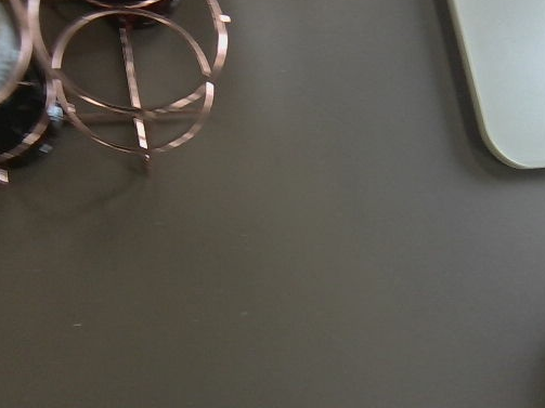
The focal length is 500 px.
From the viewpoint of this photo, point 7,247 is 29.1 centimeters away.
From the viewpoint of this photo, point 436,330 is 36.0 centimeters away.
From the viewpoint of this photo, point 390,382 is 34.3 centimeters away.
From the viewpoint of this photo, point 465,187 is 39.0 centimeters away.
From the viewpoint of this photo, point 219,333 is 31.6 centimeters away.
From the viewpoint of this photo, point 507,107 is 41.4 centimeters away.
